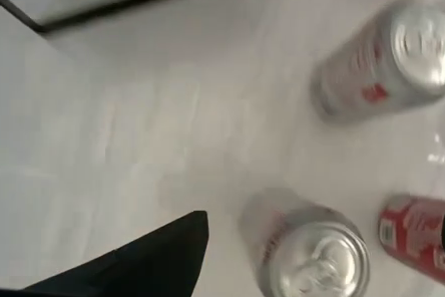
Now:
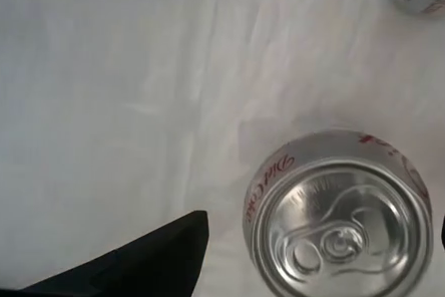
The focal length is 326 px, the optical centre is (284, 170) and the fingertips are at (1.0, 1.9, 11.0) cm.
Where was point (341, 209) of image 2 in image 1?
[321, 252]
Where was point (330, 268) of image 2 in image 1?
[318, 289]
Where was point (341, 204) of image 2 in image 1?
[321, 249]
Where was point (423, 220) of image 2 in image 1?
[365, 256]
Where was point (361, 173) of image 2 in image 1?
[331, 231]
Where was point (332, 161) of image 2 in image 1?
[314, 225]
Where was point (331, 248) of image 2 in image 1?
[318, 276]
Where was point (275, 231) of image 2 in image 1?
[284, 269]
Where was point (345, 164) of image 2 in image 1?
[322, 226]
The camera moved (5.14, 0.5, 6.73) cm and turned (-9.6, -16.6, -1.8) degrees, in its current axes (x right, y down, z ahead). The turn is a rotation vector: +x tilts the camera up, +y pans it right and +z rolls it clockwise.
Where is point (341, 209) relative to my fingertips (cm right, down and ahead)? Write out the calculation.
Same point in image 1: (321, 252)
Lens distortion: small
Corrected for the turn = (321, 252) rotated by (9.6, 16.6, 1.8) degrees = (418, 202)
Disparity in x = 418 - 341 = 77 px
Pixels from centre = 418 - 284 = 134 px
Depth = (focal length · move right - pixels from centre · move ahead) / disparity = (326 · 5.14 - 134 · 6.73) / 77 = (1675.64 - 901.82) / 77 = 773.82 / 77 = 10.0 cm
Right of the camera = (x - centre x) · depth / focal length = (341 - 284) · 10.0 / 326 = 1.7 cm
Down from the camera = (y - centre y) · depth / focal length = (209 - 170) · 10.0 / 326 = 1.2 cm
From the fingertips = (right, down, depth) - fingertips = (1.7, 1.2, 10.0) - (1.0, 1.9, 11.0) = (0.7, -0.7, -1.0) cm
Is that point where the fingertips would close? yes
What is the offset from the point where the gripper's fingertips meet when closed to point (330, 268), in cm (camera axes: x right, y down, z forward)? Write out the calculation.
Same point in image 1: (318, 289)
Lens distortion: small
Corrected for the turn = (318, 289) rotated by (9.6, 16.6, 1.8) degrees = (412, 239)
Disparity in x = 412 - 330 = 82 px
Pixels from centre = 412 - 284 = 128 px
Depth = (focal length · move right - pixels from centre · move ahead) / disparity = (326 · 5.14 - 128 · 6.73) / 82 = (1675.64 - 861.44) / 82 = 814.2 / 82 = 9.9 cm
Right of the camera = (x - centre x) · depth / focal length = (330 - 284) · 9.9 / 326 = 1.4 cm
Down from the camera = (y - centre y) · depth / focal length = (268 - 170) · 9.9 / 326 = 3.0 cm
From the fingertips = (right, down, depth) - fingertips = (1.4, 3.0, 9.9) - (1.0, 1.9, 11.0) = (0.4, 1.1, -1.1) cm
Is that point where the fingertips would close? yes
